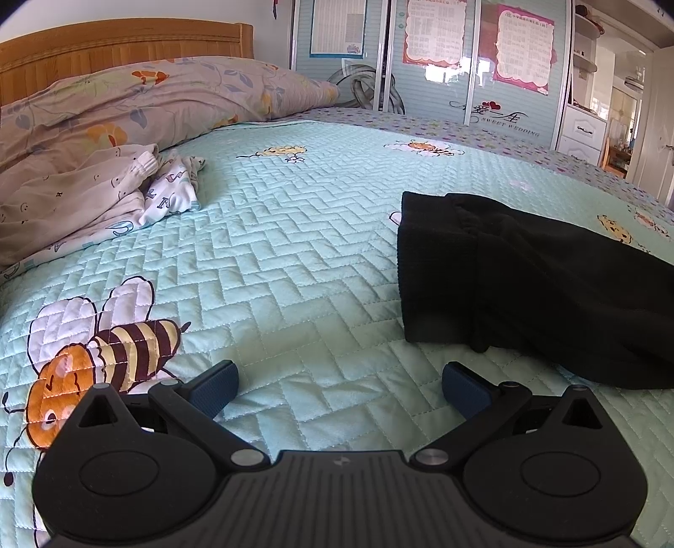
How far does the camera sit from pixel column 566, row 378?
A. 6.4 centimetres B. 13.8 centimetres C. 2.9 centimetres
B
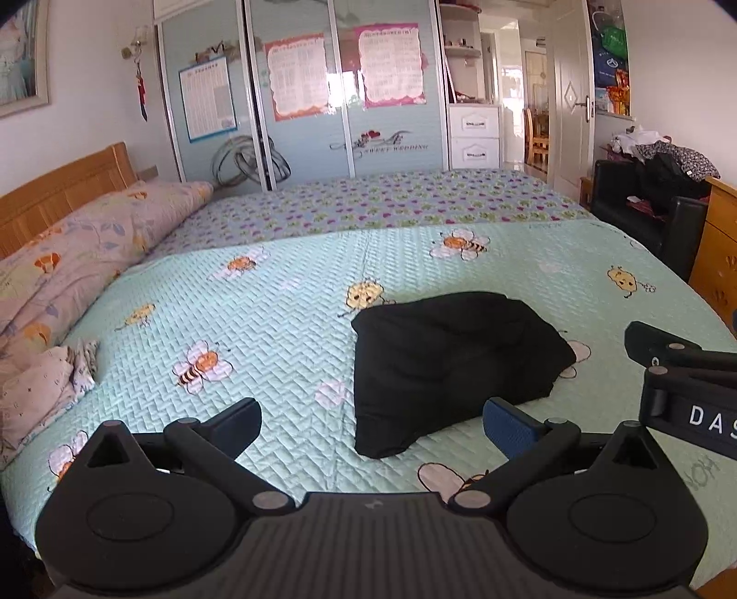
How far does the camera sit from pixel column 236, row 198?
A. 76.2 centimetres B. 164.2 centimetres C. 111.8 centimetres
B
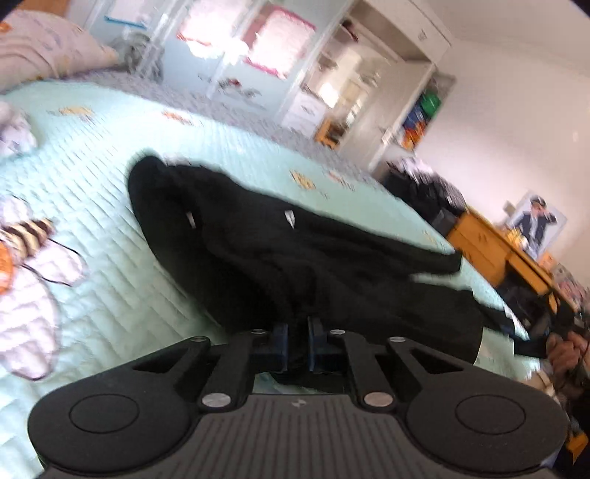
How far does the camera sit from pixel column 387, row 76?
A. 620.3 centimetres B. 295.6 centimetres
B
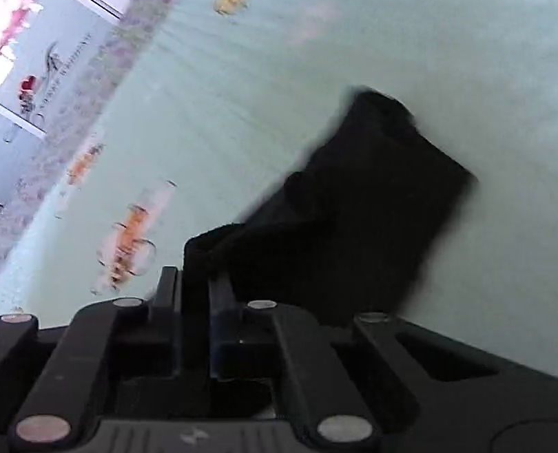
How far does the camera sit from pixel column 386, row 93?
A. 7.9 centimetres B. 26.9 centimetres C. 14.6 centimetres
B
